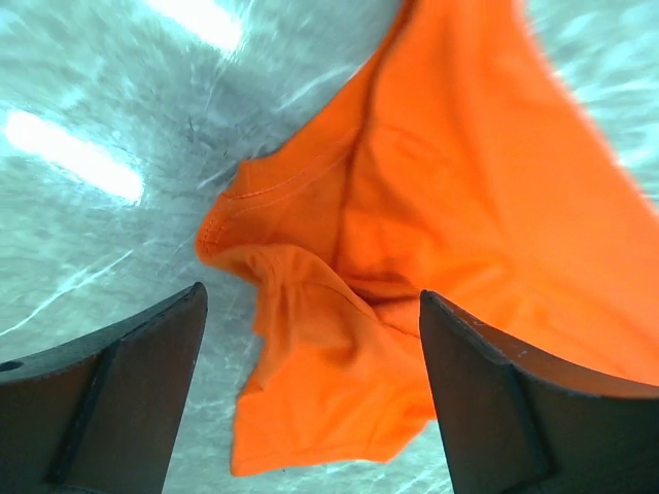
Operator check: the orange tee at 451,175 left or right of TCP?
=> Right, that's it.
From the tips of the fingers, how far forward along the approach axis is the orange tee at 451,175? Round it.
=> About 10cm.
